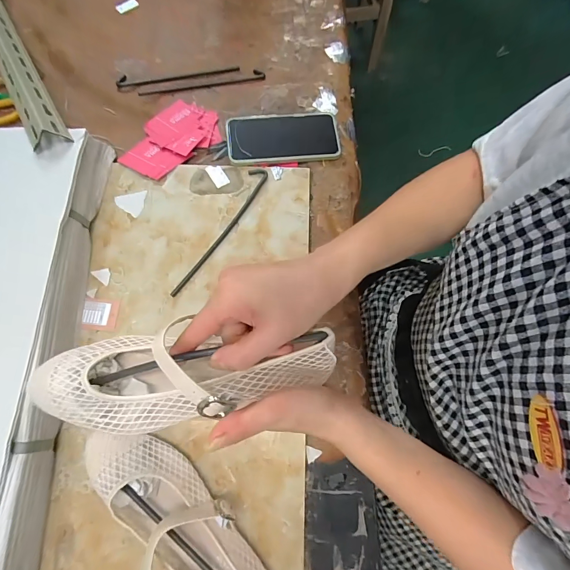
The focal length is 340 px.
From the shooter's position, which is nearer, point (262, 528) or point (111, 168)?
point (262, 528)

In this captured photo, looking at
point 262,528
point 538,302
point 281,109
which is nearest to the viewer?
point 538,302

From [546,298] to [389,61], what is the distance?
1594 mm

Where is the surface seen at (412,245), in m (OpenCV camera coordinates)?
(0.117, -0.036, 0.311)

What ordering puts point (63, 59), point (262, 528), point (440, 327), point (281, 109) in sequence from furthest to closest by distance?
point (63, 59), point (281, 109), point (262, 528), point (440, 327)

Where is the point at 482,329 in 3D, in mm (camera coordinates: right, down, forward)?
(147, 33, 253)

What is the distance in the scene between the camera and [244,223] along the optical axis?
1.538ft

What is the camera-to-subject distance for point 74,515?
36.4 cm

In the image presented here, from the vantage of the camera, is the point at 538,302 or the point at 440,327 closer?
the point at 538,302

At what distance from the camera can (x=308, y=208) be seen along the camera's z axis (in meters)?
0.48

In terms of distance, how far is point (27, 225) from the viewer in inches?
17.52

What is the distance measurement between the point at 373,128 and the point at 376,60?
0.938ft

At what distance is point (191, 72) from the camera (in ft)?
1.92

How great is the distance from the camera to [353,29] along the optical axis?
1465 mm

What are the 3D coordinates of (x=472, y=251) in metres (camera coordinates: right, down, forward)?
(0.147, -0.026, 0.266)

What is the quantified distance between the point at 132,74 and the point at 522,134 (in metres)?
0.59

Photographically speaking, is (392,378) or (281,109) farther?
(281,109)

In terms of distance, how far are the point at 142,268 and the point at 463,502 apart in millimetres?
424

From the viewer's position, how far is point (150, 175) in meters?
0.49

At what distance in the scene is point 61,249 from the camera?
41.5 centimetres

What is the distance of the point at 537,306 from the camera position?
208mm

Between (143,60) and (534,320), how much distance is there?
68.4 cm

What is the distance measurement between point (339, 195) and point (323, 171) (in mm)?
44
